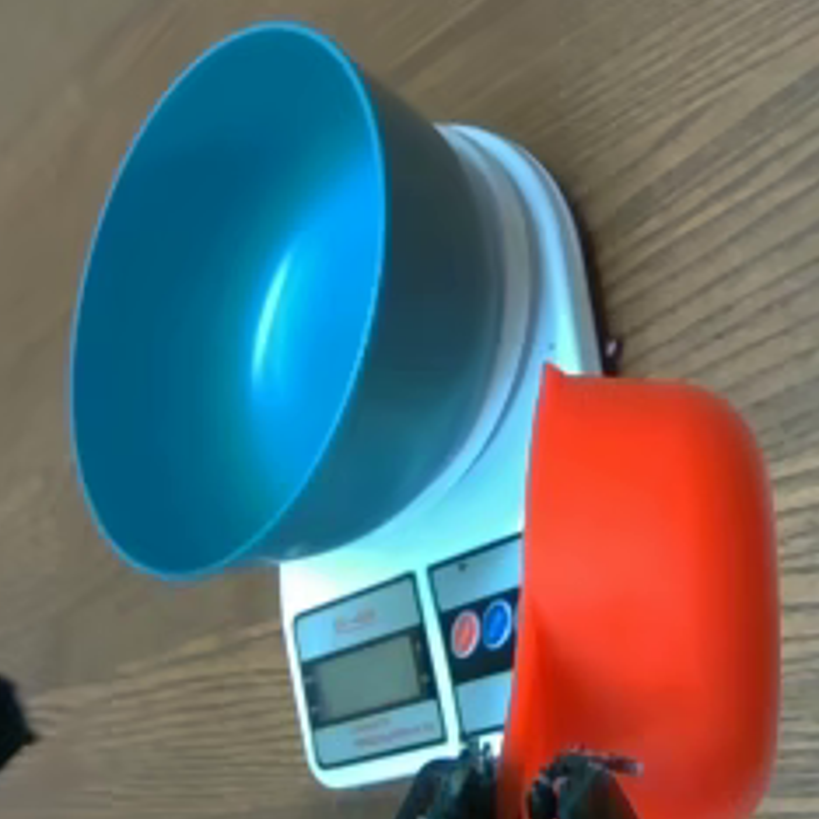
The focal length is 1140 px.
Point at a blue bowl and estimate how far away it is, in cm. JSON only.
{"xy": [285, 341], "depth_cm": 41.3}
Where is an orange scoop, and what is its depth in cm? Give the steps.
Location: (649, 575)
Edges: (523, 602), (774, 627)
Span in the image = sqrt((774 - 523)^2 + (627 - 602)^2) = 252 px
Physical span: about 2.8 cm
Depth = focal length * physical span / span in the image = 1140 * 2.8 / 252 = 12.7 cm
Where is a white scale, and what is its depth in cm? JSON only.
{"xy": [400, 607], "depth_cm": 37.9}
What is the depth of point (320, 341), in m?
0.402
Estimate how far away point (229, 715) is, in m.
0.470
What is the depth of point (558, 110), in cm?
40.4
